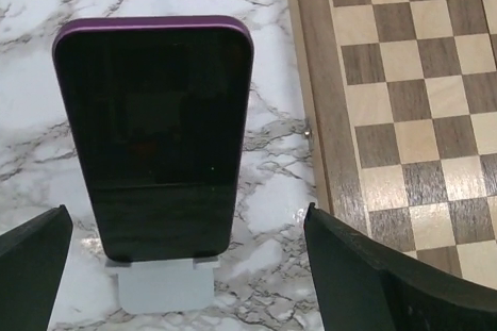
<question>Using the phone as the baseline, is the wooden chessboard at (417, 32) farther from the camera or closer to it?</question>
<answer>farther</answer>
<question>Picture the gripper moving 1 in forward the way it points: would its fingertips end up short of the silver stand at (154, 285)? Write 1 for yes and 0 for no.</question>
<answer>1</answer>
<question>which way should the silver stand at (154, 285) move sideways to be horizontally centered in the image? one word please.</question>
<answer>right</answer>
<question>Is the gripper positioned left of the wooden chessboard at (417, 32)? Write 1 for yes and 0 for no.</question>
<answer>1</answer>
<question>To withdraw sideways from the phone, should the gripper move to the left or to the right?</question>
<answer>right</answer>
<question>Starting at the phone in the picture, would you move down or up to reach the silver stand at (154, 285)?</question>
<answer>down</answer>
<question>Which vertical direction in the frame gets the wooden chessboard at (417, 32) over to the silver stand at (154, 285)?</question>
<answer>down</answer>
